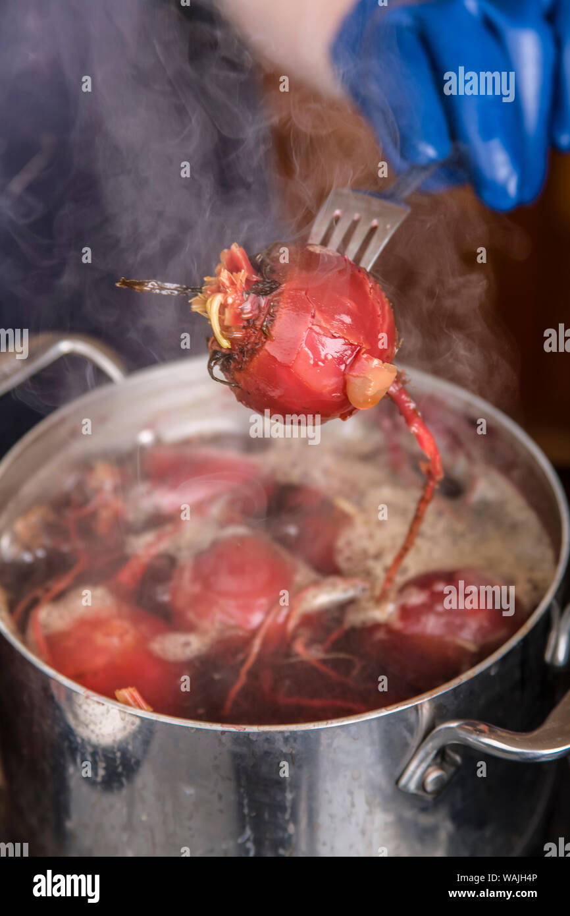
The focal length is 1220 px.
Q1. Guess how far the metal fork at (365, 217) is from the lens. Measure in inches.
A1. 12.2

